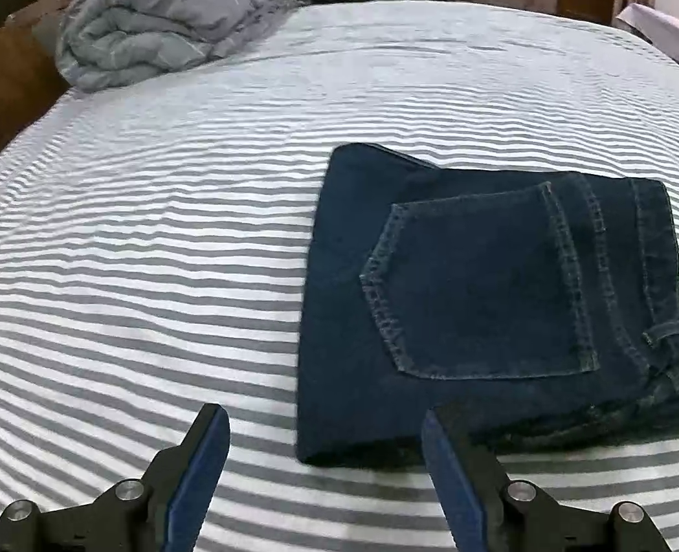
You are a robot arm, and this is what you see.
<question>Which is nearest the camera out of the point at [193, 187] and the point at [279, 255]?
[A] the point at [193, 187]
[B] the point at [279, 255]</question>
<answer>B</answer>
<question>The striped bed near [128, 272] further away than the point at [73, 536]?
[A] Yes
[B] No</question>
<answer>A</answer>
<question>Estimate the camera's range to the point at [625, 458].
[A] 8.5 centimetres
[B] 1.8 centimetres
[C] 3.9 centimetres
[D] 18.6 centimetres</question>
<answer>D</answer>
